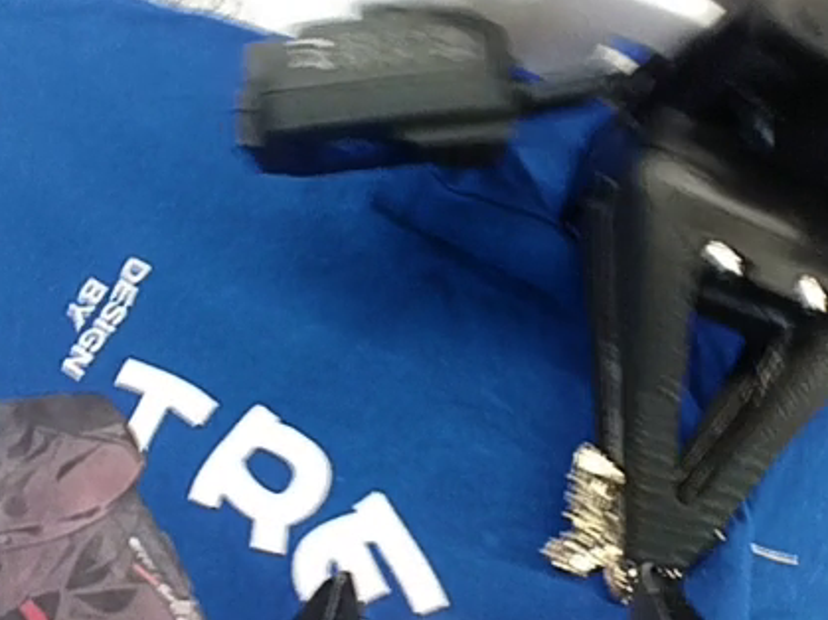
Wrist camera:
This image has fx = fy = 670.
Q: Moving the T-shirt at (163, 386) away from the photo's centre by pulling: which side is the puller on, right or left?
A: left
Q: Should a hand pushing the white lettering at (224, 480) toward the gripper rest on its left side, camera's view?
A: yes
